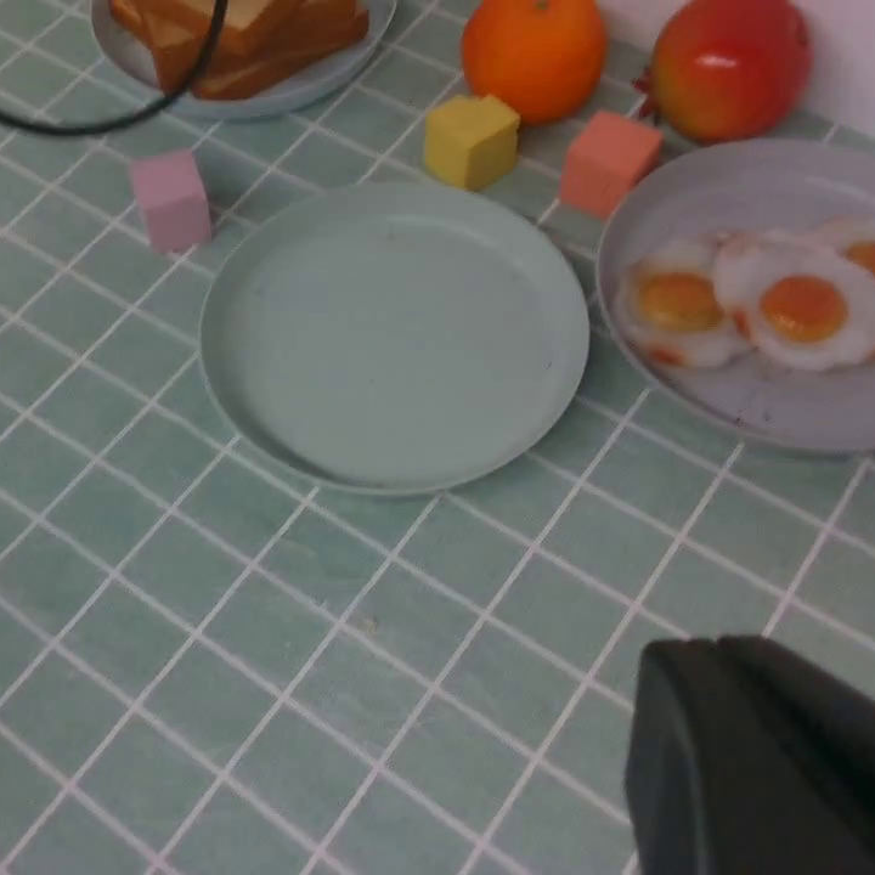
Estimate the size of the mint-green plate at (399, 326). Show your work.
Physical size ≈ 18.5 cm
Edge pixels: (201, 339), (587, 339)
Size in pixels = 587 - 201 = 386 px
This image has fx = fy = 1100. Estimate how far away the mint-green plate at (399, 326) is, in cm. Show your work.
Distance from the camera = focal length · physical size / size in pixels = 1100 · 18.5 / 386 = 52.7 cm
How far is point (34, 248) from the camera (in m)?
0.606
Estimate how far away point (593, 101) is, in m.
0.618
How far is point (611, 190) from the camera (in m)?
0.560
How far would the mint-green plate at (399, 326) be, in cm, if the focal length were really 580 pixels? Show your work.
Distance from the camera = focal length · physical size / size in pixels = 580 · 18.5 / 386 = 27.8 cm
